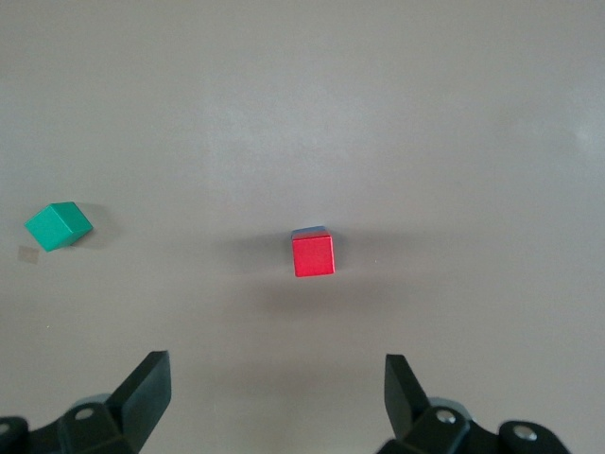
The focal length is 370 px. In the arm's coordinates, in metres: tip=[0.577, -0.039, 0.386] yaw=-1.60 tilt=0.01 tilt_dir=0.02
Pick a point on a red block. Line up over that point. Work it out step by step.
Red block: at (312, 243)
Where the gripper would land: (293, 251)
Offset right in the picture ≈ 0.023 m
Offset up in the picture ≈ 0.010 m
Picture right, in the arm's axes = (cos(yaw), sin(yaw)) = (cos(-1.60), sin(-1.60)) = (-0.029, -1.000)
Picture up, in the arm's axes = (-sin(yaw), cos(yaw)) = (1.000, -0.029)
Move = offset right × picture right + offset up × picture up = 0.023 × (-0.029, -1.000) + 0.010 × (1.000, -0.029) = (0.009, -0.023) m
Target = tip + move = (0.577, -0.039) + (0.009, -0.023) = (0.586, -0.062) m
Distance to move = √(0.009² + (-0.023)²) = 0.025 m
Lined up to begin with (within 0.02 m)? 0.025 ≥ 0.02, so no
